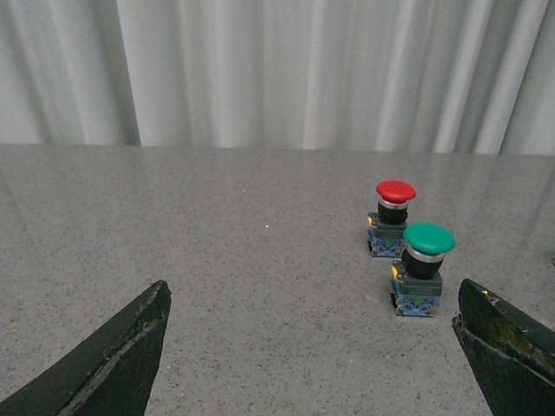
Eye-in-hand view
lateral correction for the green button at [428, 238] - Right.
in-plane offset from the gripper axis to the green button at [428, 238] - 10 cm right / 8 cm down.
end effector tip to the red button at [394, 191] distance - 26 cm.
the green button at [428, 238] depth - 26 cm.
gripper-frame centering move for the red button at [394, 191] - 11 cm right / 8 cm down.
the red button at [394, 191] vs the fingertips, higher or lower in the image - Higher.
